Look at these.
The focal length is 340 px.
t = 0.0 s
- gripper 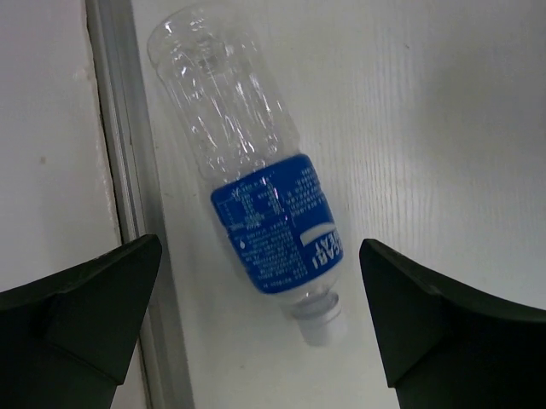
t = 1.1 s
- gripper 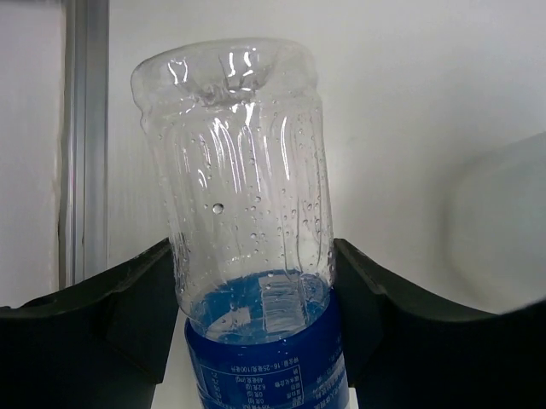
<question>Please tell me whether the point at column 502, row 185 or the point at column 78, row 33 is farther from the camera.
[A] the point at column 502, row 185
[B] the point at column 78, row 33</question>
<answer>A</answer>
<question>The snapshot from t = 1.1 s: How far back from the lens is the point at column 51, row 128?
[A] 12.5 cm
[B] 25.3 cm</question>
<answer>B</answer>
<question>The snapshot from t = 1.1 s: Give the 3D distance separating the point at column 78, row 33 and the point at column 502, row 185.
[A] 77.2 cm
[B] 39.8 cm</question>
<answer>B</answer>
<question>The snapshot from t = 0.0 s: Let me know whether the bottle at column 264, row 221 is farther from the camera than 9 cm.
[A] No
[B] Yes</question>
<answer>B</answer>
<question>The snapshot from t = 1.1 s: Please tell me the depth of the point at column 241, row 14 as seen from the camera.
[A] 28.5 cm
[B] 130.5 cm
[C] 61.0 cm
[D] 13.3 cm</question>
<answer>A</answer>
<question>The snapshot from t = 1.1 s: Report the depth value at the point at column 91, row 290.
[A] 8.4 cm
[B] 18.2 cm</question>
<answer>A</answer>
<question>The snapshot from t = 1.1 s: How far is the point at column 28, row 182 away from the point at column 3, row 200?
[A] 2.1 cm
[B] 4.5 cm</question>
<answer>A</answer>
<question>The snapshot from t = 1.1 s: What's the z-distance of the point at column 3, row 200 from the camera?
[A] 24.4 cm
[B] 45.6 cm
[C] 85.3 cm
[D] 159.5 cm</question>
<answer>A</answer>
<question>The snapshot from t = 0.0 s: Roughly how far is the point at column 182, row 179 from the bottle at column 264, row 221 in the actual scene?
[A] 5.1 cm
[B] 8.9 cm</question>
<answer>B</answer>
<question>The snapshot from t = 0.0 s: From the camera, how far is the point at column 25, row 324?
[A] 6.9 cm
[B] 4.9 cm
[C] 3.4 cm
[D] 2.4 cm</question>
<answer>A</answer>
